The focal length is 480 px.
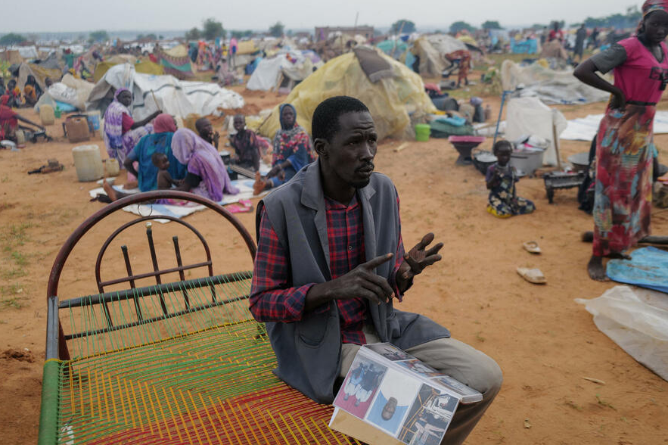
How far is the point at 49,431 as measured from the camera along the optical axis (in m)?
1.83

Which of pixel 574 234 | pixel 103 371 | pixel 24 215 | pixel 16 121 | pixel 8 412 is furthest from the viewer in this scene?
pixel 16 121

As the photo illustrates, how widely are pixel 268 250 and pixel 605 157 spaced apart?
3444 mm

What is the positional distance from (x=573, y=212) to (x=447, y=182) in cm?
220

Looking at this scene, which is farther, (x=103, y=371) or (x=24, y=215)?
(x=24, y=215)

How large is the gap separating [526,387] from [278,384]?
5.70ft

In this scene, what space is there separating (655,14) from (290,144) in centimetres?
487

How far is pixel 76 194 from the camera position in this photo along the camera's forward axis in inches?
312

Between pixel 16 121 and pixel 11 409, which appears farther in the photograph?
pixel 16 121

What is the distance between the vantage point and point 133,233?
623cm

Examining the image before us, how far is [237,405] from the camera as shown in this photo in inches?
83.9

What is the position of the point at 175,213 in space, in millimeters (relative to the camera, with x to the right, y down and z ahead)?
(-2224, -131, 6768)

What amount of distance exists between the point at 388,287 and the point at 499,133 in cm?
967

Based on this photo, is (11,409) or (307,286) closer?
(307,286)

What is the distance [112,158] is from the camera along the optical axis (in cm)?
904

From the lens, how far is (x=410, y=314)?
2.22 metres

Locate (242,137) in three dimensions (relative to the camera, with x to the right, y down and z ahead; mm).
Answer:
(-1651, -1536, 8728)

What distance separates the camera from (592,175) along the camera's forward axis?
19.4ft

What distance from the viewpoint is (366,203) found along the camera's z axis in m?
2.02

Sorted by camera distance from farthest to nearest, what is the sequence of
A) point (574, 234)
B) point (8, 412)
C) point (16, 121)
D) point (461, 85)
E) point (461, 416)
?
1. point (461, 85)
2. point (16, 121)
3. point (574, 234)
4. point (8, 412)
5. point (461, 416)

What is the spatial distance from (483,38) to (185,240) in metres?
46.3

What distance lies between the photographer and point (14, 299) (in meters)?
4.42

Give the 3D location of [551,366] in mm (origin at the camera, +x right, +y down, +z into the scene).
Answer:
(1488, 984, 3218)
